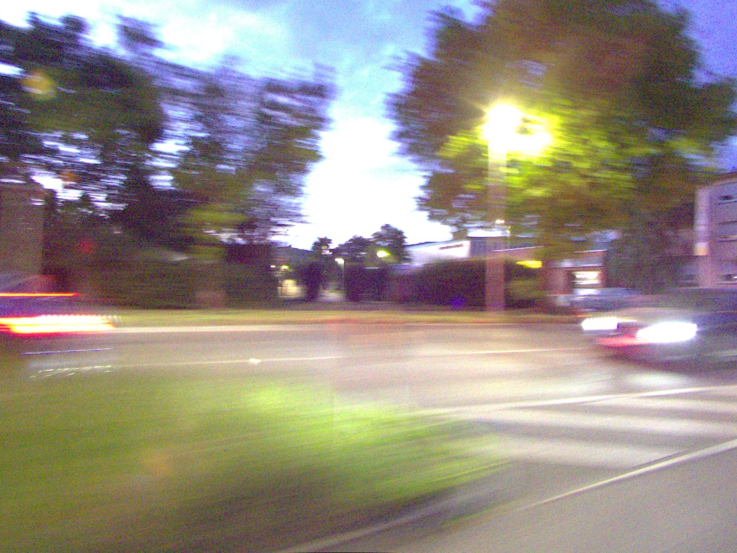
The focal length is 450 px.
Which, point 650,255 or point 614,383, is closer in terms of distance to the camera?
point 614,383

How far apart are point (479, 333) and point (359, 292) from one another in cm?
1065

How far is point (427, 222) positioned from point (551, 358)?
1184 centimetres

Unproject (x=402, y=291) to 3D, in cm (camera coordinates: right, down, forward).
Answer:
(152, 63, 2061)

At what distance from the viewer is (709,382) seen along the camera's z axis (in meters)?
6.90

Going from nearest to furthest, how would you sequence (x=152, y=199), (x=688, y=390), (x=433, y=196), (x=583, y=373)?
(x=688, y=390)
(x=583, y=373)
(x=433, y=196)
(x=152, y=199)

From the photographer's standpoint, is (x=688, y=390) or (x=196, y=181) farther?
(x=196, y=181)

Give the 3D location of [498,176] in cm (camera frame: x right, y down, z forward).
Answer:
(404, -300, 1447)

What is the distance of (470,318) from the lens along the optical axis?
44.0 ft

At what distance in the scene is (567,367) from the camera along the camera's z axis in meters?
7.63

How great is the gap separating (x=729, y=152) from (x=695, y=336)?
29.8 feet

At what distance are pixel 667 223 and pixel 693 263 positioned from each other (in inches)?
278

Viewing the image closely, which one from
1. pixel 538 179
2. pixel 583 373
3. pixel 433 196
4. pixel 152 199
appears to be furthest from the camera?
pixel 152 199

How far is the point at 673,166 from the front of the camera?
14.5m

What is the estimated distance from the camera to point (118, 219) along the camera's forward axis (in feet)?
59.8

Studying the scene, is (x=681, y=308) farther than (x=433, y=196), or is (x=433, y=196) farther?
(x=433, y=196)

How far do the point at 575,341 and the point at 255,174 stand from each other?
8.95m

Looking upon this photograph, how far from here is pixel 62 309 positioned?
14.6 ft

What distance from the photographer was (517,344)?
399 inches

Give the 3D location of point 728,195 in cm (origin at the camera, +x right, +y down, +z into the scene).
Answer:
(3188, -689, 4216)

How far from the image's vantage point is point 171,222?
58.2ft

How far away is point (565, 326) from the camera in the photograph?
45.8ft

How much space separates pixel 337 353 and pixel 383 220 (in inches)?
2156
